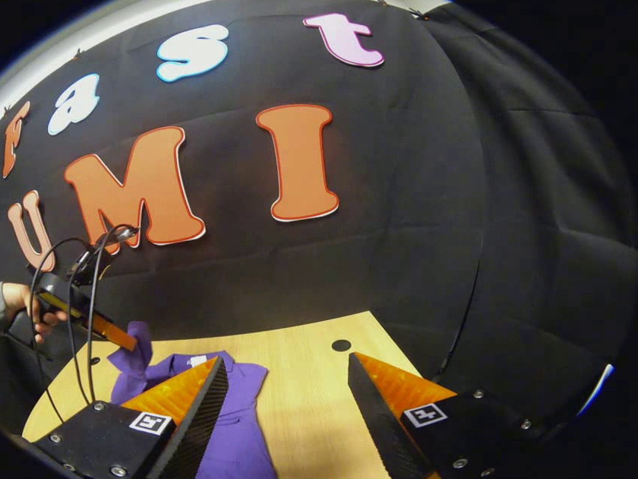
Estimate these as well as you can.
Between the garment located at column 238, row 442 and the table located at column 314, row 404, how far is it?
a: 28.1 centimeters
b: 18.1 centimeters
b
How far does the garment located at column 238, row 442 lie from the point of view of this shot?
a: 27.2 centimeters
b: 57.2 centimeters
a
what depth is the table located at column 314, row 404 at
a: 39.2 centimeters
b: 25.3 centimeters
a
Which one's further back, the point at column 270, row 297 or the point at column 386, row 414?
a: the point at column 386, row 414
b: the point at column 270, row 297
b
Which of these is closer to the viewer: the point at column 408, row 209 or the point at column 361, row 139?
a: the point at column 408, row 209
b: the point at column 361, row 139
b
how far away is the point at column 219, row 273 from the camera in this shot
a: 56.1 centimeters
b: 29.5 centimeters
a
